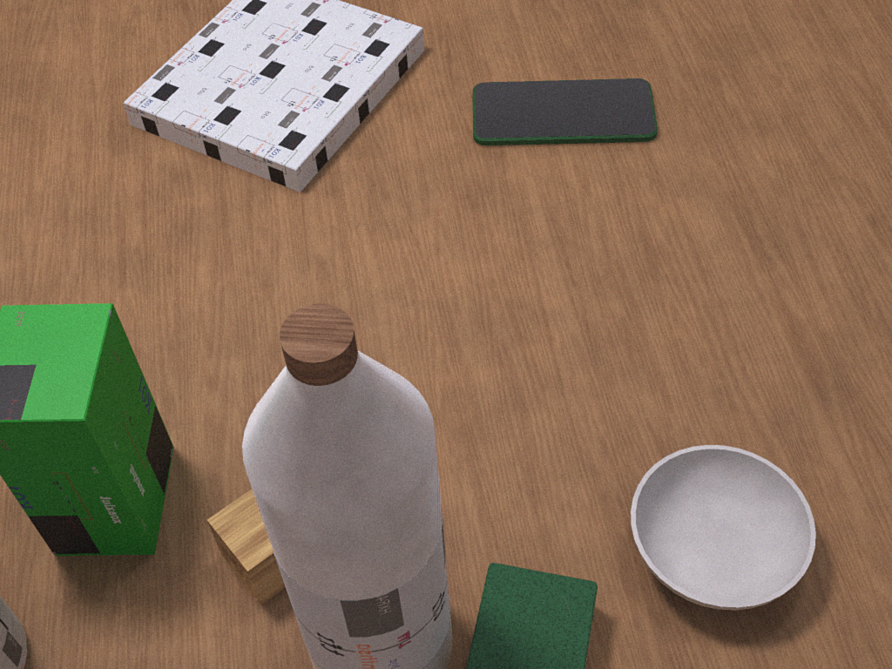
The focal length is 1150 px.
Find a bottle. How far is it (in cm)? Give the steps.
Position in the image: (351, 500)
Opposite edges: (255, 497), (438, 481)
Size in pixels = sqrt((438 - 255)^2 + (497 - 481)^2) = 184 px
Physical size ≈ 8.4 cm
Depth = focal length * physical size / size in pixels = 1150 * 8.4 / 184 = 52.5 cm
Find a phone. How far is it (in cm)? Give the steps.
Position in the image: (564, 111)
Opposite edges: (473, 114), (654, 109)
Size in pixels = sqrt((654 - 473)^2 + (114 - 109)^2) = 181 px
Physical size ≈ 15.5 cm
Depth = focal length * physical size / size in pixels = 1150 * 15.5 / 181 = 98.5 cm
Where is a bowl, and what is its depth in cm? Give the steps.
Position in the image: (722, 527)
Opposite edges: (658, 462), (786, 591)
Size in pixels = sqrt((786 - 658)^2 + (591 - 462)^2) = 182 px
Physical size ≈ 11.0 cm
Depth = focal length * physical size / size in pixels = 1150 * 11.0 / 182 = 69.5 cm
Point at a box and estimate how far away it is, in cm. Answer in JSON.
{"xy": [80, 430], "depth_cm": 63.0}
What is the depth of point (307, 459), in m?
0.484
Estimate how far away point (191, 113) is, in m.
0.971
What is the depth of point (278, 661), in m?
0.701
